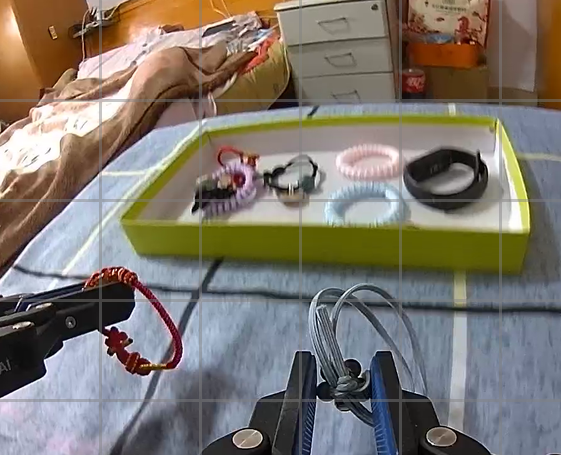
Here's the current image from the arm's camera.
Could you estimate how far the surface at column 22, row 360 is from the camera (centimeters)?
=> 9.8 cm
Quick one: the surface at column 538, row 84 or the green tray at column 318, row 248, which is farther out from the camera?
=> the surface at column 538, row 84
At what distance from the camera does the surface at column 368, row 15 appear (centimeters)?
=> 113.6 cm
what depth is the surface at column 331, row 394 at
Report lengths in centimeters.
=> 11.6 cm
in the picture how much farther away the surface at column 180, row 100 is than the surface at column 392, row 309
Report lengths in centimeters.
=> 70.6 cm
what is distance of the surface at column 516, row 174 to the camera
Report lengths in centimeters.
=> 21.1 cm
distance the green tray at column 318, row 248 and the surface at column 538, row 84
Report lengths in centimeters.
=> 167.9 cm
